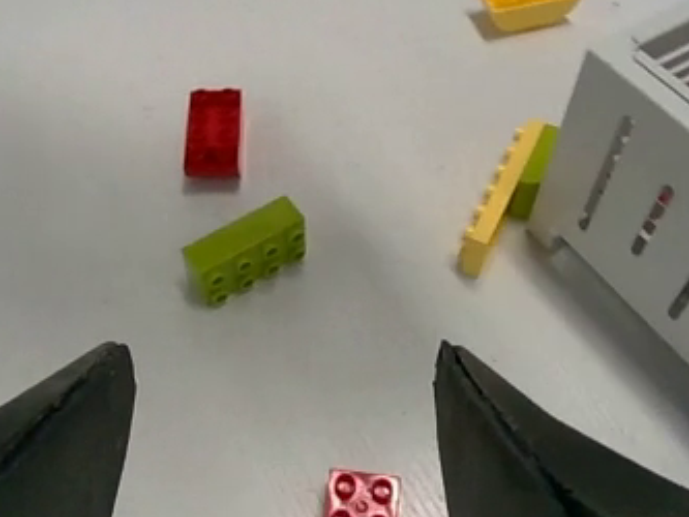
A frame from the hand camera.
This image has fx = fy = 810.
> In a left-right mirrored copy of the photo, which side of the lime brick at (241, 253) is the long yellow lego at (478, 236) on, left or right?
left
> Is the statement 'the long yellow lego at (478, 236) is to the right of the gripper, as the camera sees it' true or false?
true
